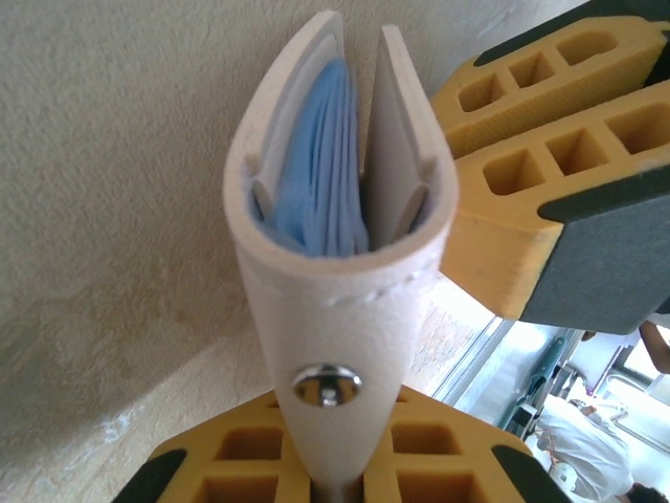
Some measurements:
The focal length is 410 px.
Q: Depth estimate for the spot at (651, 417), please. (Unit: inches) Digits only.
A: 110.2
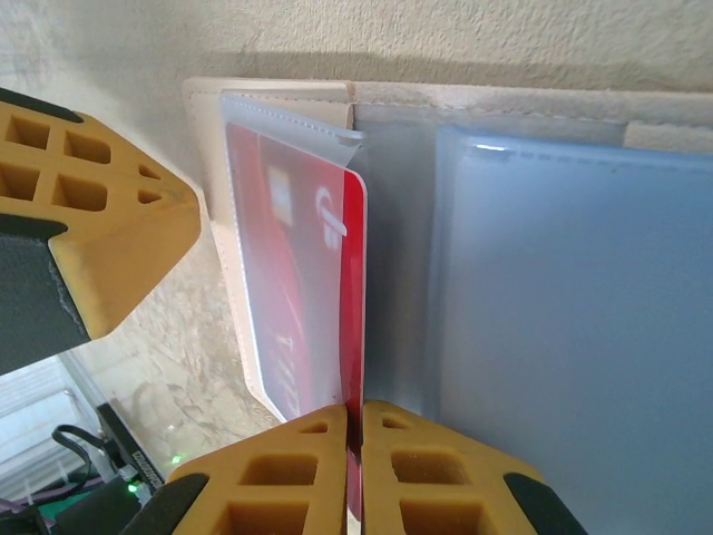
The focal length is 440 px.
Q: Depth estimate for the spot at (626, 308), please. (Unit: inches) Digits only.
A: 2.4
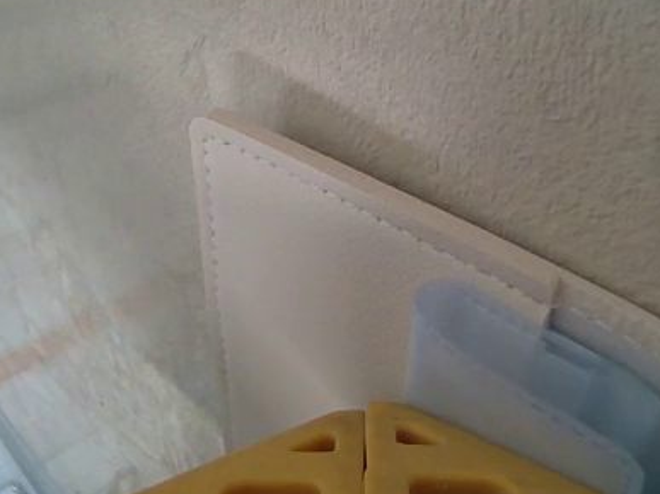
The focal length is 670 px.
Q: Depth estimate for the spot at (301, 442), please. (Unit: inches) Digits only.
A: 3.3
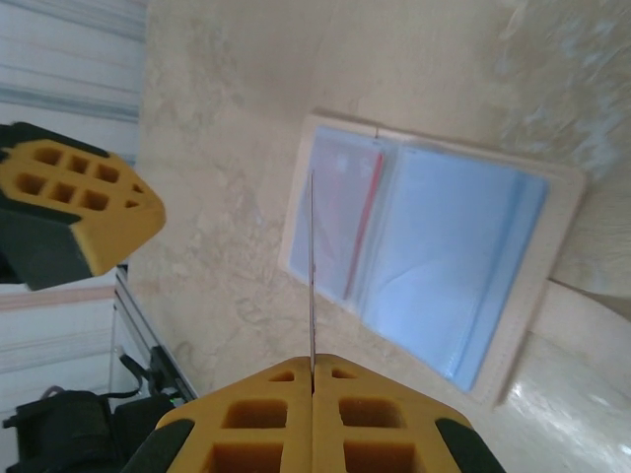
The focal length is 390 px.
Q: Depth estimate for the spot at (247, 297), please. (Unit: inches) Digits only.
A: 12.6
